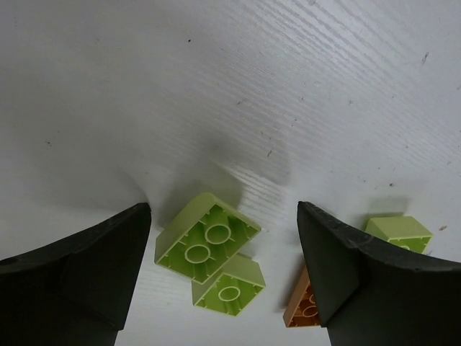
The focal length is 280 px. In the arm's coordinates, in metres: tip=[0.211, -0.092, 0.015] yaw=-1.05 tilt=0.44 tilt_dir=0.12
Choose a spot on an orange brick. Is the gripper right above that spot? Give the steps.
Orange brick: at (302, 306)
Going straight down, the gripper lands at: (221, 207)
Offset right in the image ≈ 0.058 m
Offset up in the image ≈ -0.096 m
Image right, in the arm's axes = (cos(yaw), sin(yaw)) = (cos(-1.05), sin(-1.05)) = (0.498, -0.867)
Image up, in the arm's axes = (-sin(yaw), cos(yaw)) = (0.867, 0.498)
Move = offset right · image right + offset up · image up = 0.058 · (0.498, -0.867) + (-0.096) · (0.867, 0.498) = (-0.054, -0.098) m
Target = tip + move = (0.211, -0.092) + (-0.054, -0.098) = (0.157, -0.190) m
Distance to move = √((-0.054)² + (-0.098)²) = 0.112 m
Lined up (within 0.02 m)? 0.112 ≥ 0.02, so no
